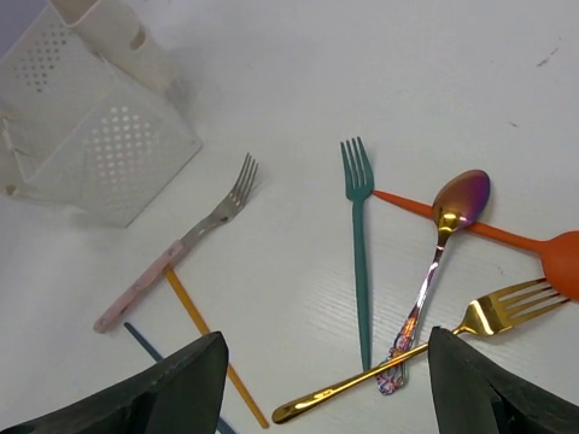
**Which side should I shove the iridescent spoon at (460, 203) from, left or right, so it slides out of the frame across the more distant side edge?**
right

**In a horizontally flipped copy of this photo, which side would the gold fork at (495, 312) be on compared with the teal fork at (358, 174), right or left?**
left

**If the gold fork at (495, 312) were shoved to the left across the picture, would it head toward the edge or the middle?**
the middle

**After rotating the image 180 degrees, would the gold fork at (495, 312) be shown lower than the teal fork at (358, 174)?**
no

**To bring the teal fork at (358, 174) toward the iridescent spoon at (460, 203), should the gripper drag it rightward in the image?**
yes

